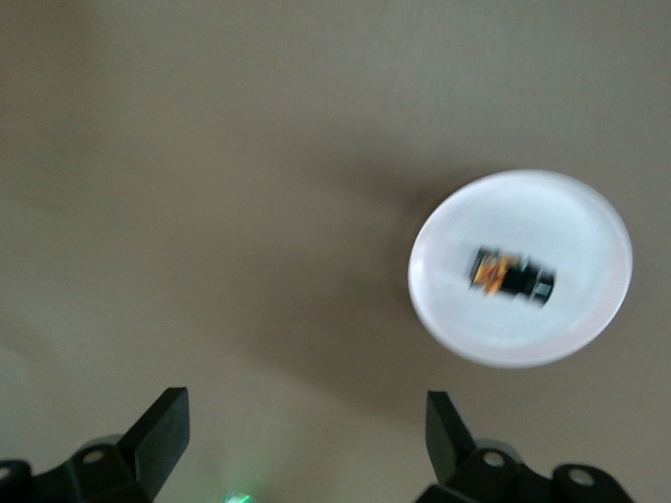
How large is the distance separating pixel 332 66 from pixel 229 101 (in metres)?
0.11

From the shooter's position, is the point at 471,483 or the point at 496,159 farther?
the point at 496,159

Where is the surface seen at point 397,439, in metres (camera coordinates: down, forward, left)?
(0.218, 0.472, -0.070)

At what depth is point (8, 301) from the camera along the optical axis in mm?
547

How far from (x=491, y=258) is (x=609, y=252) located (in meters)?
0.10

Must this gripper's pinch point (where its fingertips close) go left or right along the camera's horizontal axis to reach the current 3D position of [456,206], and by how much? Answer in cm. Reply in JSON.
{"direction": "right", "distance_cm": 11.6}

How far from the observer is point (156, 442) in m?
0.12

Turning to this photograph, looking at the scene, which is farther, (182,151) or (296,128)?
(182,151)

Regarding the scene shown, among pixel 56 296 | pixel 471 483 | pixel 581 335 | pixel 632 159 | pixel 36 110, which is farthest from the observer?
pixel 56 296

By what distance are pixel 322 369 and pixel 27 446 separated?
547 mm

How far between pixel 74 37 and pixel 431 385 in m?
0.51

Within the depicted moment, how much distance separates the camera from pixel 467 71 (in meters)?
0.33

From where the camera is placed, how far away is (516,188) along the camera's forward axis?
344 mm

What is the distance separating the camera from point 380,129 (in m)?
0.36

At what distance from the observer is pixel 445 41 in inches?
12.86

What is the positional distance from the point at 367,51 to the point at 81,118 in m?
0.31

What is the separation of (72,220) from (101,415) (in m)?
0.29

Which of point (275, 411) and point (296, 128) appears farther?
point (275, 411)

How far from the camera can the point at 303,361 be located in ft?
1.53

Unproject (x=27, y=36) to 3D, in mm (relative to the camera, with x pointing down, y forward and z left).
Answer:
(-221, 410, 316)

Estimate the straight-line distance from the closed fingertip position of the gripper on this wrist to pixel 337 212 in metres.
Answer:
0.25

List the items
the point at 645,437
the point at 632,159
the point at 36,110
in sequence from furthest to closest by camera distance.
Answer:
the point at 36,110, the point at 645,437, the point at 632,159

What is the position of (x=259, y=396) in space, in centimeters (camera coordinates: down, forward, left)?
(17.7, 49.9, 9.7)

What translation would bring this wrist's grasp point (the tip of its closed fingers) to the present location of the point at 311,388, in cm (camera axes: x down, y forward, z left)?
(9.9, 31.3, 2.0)

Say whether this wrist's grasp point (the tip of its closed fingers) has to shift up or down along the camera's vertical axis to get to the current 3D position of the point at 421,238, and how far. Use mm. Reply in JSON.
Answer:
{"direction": "up", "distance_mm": 73}

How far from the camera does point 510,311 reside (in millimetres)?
385

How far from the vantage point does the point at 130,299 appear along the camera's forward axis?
496 millimetres
